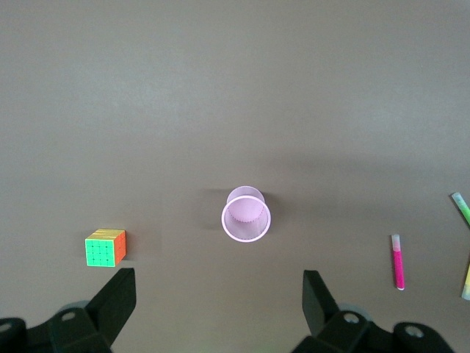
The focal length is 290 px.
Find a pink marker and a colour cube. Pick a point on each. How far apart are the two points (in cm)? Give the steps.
Pink marker: at (395, 238), depth ≈ 62.7 cm
Colour cube: at (105, 246), depth ≈ 57.9 cm
Gap in the image plane ≈ 62.1 cm
Depth gap = 62.7 - 57.9 = 4.8 cm
Distance = √(gap in the image plane² + depth gap²) = √(62.1² + 4.8²) = 62.3 cm
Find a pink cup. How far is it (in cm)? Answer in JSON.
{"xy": [245, 213], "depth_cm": 61.5}
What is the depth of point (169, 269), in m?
0.652
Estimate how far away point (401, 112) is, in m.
0.580
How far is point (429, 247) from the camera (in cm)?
63.3
